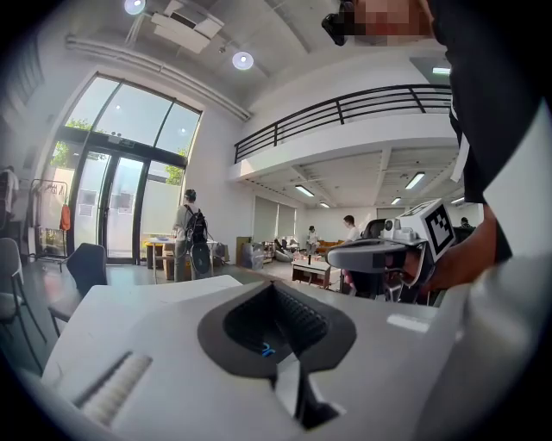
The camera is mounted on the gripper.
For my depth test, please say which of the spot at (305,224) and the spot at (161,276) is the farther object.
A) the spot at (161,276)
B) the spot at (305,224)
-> B)
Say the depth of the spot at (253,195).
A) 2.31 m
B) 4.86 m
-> B)
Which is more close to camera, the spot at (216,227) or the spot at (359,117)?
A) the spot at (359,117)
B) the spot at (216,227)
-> A)
